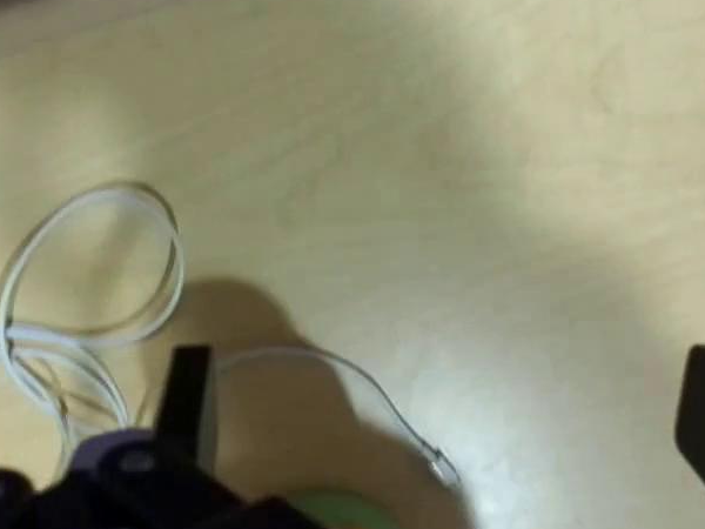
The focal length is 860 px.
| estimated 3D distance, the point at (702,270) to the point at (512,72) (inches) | 5.2 |
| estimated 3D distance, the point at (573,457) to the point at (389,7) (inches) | 9.4 |
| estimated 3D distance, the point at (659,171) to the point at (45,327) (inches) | 11.6 |
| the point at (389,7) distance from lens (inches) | 14.8 |
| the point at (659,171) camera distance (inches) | 15.9 |
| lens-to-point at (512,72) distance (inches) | 15.3 |
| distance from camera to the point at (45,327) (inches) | 15.8 |
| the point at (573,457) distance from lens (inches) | 17.4 |
